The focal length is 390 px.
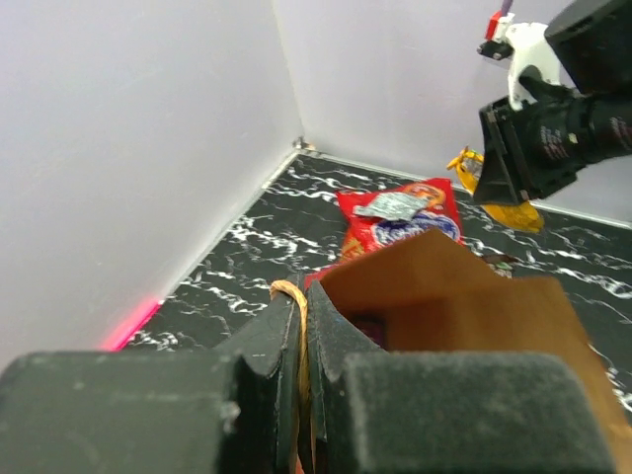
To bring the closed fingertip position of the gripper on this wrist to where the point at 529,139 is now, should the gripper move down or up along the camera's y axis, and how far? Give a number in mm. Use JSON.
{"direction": "up", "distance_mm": 106}

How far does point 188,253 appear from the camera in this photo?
0.73 meters

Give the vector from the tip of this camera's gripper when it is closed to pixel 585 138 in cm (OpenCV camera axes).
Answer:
(21.5, -9.7, 14.6)

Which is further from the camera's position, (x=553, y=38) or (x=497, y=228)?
(x=497, y=228)

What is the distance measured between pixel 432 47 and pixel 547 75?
299 mm

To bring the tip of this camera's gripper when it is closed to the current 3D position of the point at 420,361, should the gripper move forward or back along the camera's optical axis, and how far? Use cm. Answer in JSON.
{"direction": "back", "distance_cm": 11.6}

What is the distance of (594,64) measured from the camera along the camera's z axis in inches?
9.81

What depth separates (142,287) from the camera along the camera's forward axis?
672mm

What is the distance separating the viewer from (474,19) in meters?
0.54

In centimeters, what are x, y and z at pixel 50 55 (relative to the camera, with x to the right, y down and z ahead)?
(-32.4, -23.1, 48.0)

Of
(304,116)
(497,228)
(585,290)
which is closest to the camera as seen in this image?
(585,290)

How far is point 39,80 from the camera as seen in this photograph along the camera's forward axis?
0.48 metres

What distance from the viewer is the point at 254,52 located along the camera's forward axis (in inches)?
29.04

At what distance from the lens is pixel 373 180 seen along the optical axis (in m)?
0.78

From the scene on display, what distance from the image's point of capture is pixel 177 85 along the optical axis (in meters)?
0.63

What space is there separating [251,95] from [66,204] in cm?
39.7

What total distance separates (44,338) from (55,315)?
1.40 inches

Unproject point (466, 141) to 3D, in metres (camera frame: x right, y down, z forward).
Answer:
(0.278, -0.172, 0.678)

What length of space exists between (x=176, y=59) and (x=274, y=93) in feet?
0.79

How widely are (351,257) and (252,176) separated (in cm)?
33.5

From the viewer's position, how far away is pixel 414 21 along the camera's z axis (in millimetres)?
589

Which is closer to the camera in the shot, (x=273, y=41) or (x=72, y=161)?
(x=72, y=161)

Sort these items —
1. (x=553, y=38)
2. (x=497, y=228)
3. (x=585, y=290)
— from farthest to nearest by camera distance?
(x=497, y=228), (x=585, y=290), (x=553, y=38)

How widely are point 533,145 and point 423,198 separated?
0.918ft

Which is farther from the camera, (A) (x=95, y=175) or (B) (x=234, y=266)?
(B) (x=234, y=266)

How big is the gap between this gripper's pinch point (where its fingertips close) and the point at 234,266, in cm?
57.1

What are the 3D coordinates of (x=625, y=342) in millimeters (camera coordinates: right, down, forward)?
(396, 128, 477)
